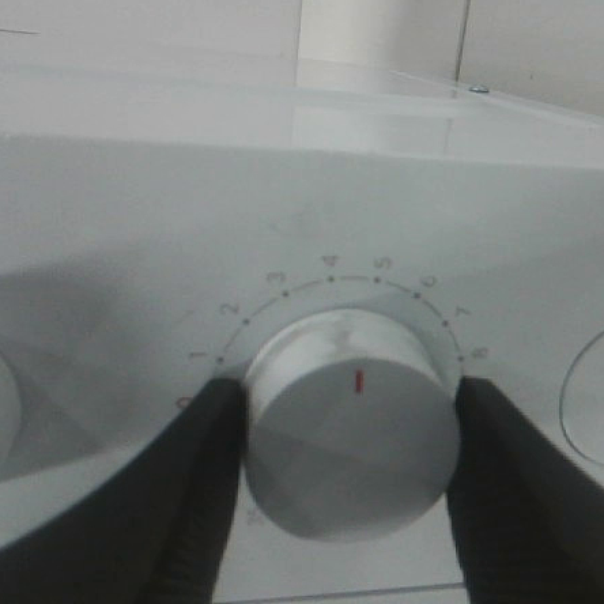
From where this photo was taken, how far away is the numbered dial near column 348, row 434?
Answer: 10.9 cm
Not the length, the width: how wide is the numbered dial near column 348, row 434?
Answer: 3.4 cm
